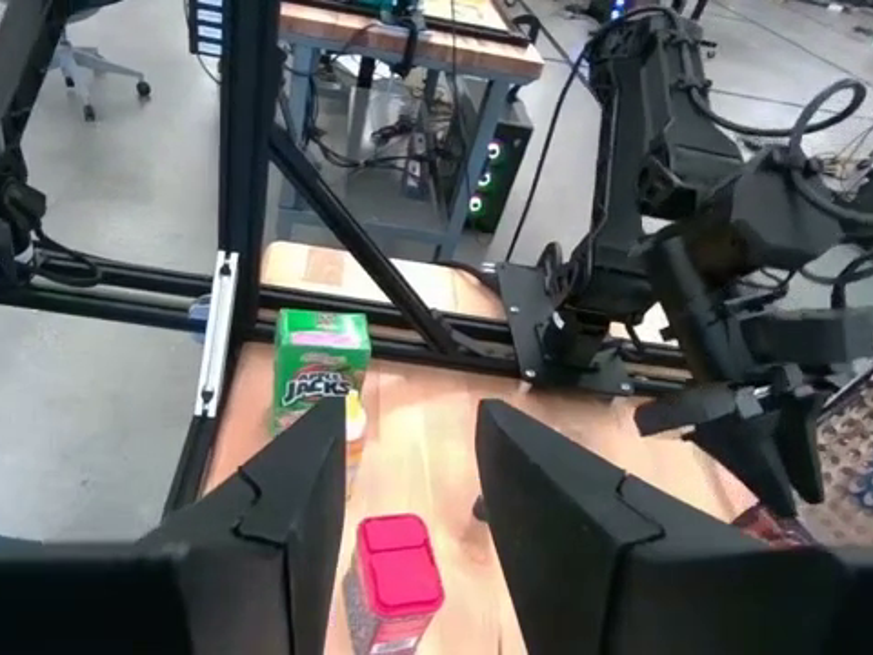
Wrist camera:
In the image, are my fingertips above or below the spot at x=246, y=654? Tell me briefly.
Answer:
The fingertips appear above the spot at x=246, y=654 in the image.
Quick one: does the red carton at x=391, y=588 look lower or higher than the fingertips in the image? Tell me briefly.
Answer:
In the image, the red carton at x=391, y=588 appears lower than the fingertips.
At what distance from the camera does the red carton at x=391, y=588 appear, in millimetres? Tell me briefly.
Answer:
Depth: 363 mm.
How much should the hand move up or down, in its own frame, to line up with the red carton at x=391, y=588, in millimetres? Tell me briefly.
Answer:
It's 224 mm down.
